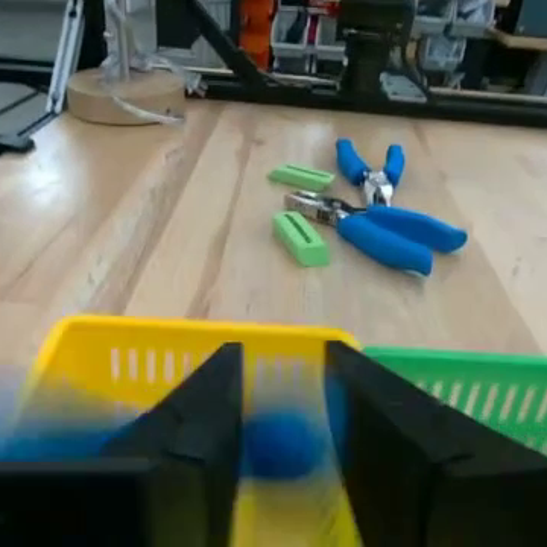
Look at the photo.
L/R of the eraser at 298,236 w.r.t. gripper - right
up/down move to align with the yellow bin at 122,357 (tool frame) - 4.0 centimetres down
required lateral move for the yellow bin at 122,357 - left
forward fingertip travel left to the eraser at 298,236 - 23.4 centimetres
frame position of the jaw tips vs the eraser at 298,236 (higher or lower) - lower
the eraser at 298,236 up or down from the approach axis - down
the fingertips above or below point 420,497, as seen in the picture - above
